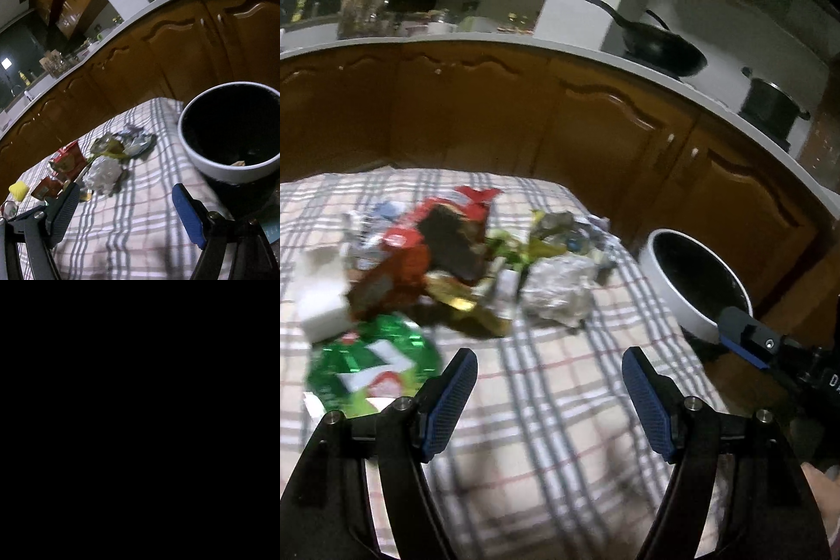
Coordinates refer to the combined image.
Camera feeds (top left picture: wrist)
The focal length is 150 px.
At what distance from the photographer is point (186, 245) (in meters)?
0.12

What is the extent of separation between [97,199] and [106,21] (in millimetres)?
1870

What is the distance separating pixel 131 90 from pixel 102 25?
1.15m

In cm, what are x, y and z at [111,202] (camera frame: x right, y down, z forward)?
(-4.3, 9.9, 22.0)

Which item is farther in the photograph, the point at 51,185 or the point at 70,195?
the point at 51,185

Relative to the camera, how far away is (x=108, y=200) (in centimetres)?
22.8

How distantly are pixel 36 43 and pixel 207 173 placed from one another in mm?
2465

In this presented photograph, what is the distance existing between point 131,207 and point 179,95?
72.7 centimetres

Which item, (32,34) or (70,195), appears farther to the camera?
(32,34)

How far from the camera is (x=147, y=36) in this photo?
1.982 feet

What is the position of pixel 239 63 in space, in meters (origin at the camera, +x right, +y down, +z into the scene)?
(0.368, -0.277, 0.402)

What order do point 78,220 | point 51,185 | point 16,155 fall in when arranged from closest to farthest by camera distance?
point 78,220 → point 51,185 → point 16,155

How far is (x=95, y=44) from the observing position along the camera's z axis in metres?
1.37

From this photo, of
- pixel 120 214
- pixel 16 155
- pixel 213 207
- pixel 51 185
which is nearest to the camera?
pixel 213 207

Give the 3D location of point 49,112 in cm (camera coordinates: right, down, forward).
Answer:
(-88.9, -28.3, 127.4)

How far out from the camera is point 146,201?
0.20 m

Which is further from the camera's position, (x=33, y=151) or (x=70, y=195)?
(x=33, y=151)

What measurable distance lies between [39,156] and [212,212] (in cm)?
163.0

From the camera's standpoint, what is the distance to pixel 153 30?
1.809 feet

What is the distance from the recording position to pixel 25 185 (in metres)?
0.41

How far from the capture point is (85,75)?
1395 mm

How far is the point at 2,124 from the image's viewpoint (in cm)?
131.0

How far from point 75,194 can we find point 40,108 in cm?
148.8
